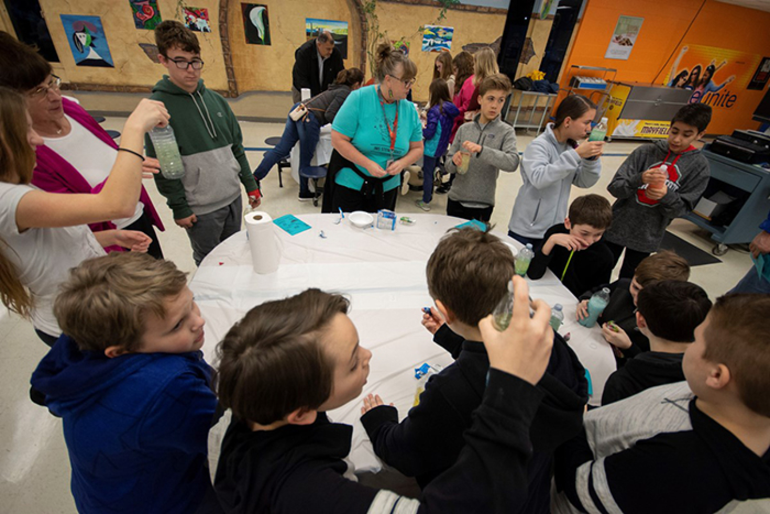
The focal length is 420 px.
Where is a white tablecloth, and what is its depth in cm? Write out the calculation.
Location: (372, 300)
Endpoints: (196, 272), (609, 347)
Size in pixels = √((609 - 196)² + (347 - 272)²) = 420 px
True size ≈ 170.0 cm
Distance from the camera = focal length × true size / size in pixels = 420 × 170.0 / 420 = 170.0 cm
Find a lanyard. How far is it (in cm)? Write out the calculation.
Location: (387, 122)
Endpoints: (378, 87), (392, 154)
Size in pixels = √((392 - 378)² + (154 - 87)²) = 68 px
True size ≈ 34.5 cm
Distance from the camera = focal length × true size / size in pixels = 420 × 34.5 / 68 = 213.1 cm
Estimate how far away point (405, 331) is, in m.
1.536
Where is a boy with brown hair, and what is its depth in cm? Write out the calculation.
Location: (201, 145)
Endpoints: (173, 20), (219, 242)
Size in pixels = √((219 - 173)² + (242 - 20)²) = 227 px
True size ≈ 101.1 cm
Distance from the camera = focal length × true size / size in pixels = 420 × 101.1 / 227 = 187.1 cm
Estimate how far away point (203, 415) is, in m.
0.998
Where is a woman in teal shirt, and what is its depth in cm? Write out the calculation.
Location: (377, 137)
Endpoints: (359, 210), (397, 51)
Size in pixels = √((397 - 359)² + (210 - 51)²) = 163 px
True size ≈ 82.4 cm
Distance from the camera = focal length × true size / size in pixels = 420 × 82.4 / 163 = 212.3 cm
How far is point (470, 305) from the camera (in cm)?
104.0
